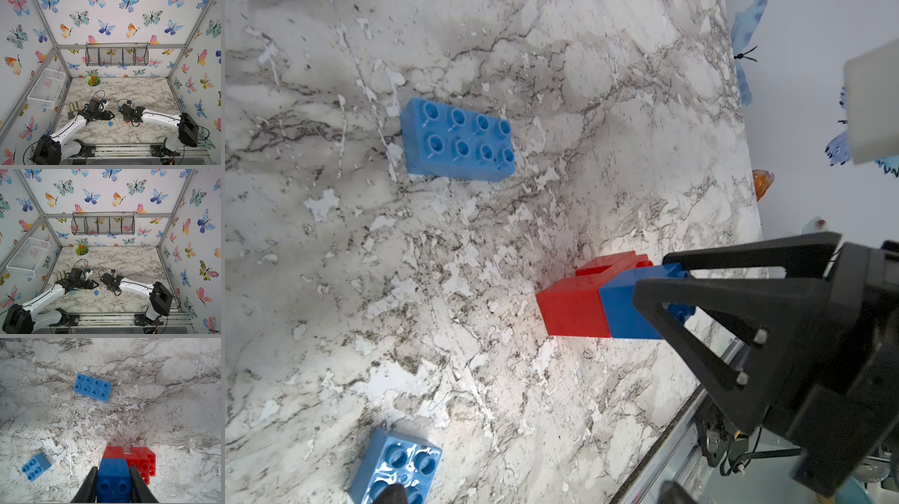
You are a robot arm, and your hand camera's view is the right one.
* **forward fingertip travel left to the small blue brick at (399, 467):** 0.05 metres
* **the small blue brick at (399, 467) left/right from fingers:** 0.06 metres to the left
